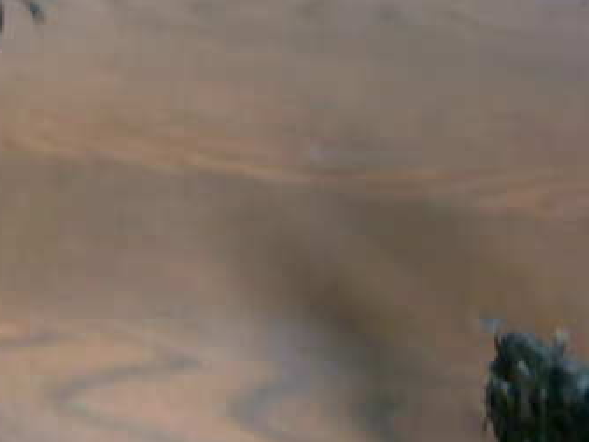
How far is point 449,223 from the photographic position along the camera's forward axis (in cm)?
54.5

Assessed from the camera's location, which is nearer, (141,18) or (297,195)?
(297,195)

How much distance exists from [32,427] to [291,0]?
54.2cm

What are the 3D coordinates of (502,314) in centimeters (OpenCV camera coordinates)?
(16.5, 7.5, 50.5)

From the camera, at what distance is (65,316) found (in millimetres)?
453

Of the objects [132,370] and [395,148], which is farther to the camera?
[395,148]

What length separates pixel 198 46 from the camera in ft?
2.07

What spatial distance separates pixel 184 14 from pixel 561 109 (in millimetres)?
423

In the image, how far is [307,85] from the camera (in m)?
0.62

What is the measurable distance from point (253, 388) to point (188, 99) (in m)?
0.30

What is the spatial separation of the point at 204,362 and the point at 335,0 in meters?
0.47

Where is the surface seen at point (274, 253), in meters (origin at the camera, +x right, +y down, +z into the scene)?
(-0.020, 0.028, 0.508)

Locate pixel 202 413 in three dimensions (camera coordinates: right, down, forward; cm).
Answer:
(-7.0, 14.4, 43.1)

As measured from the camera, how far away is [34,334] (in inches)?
17.38

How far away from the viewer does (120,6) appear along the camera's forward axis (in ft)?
2.14

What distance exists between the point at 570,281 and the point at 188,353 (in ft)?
1.07

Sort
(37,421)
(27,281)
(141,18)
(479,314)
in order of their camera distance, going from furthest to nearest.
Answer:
(141,18)
(479,314)
(27,281)
(37,421)

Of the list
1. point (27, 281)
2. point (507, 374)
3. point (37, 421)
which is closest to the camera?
point (507, 374)

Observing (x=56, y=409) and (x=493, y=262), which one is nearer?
(x=56, y=409)

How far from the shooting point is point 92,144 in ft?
1.78

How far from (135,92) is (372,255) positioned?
0.30 m

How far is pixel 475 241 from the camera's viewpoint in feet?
1.77

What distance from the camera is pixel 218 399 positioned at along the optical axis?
1.437 feet
